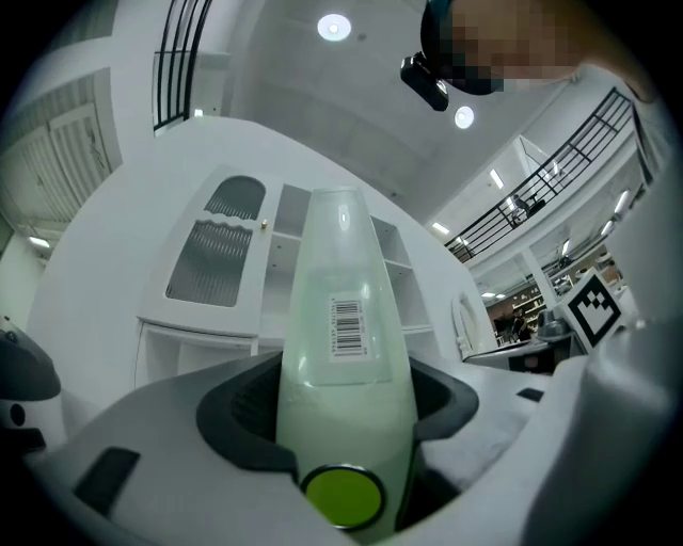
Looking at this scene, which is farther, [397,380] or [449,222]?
[449,222]

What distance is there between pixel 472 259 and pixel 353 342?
16.038ft

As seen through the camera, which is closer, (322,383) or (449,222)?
(322,383)

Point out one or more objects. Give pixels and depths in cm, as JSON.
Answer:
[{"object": "box", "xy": [345, 351], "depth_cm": 8.1}]

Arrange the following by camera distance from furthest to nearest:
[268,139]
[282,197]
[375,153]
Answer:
[375,153], [268,139], [282,197]

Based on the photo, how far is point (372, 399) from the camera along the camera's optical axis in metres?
0.07

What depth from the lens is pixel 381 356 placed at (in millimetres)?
78

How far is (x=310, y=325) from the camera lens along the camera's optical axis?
94 mm

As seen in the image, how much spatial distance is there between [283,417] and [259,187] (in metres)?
0.70

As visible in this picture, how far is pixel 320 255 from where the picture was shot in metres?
0.12

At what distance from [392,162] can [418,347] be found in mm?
4923

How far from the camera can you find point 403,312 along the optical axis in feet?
2.58

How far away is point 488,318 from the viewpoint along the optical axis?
1650 mm

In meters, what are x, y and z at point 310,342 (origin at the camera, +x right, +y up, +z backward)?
(-0.018, -0.041, -0.087)

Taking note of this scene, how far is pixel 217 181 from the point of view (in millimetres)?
462

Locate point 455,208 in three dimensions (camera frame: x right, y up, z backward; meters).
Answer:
(3.697, 2.071, -4.411)

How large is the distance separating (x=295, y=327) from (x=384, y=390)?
6.2 cm

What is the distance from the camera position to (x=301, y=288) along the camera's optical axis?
0.358 ft
